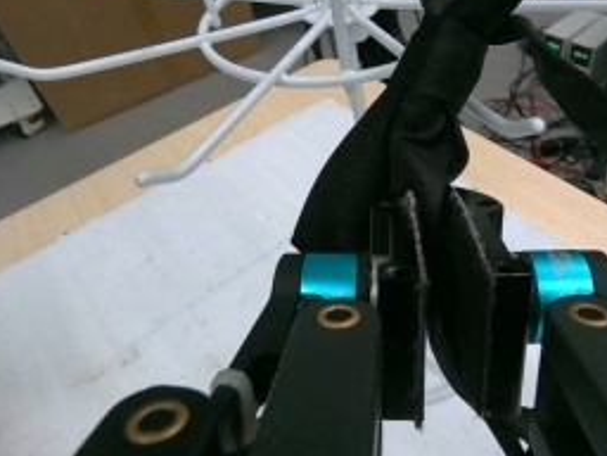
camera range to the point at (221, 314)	14.0in
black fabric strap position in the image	(416, 138)
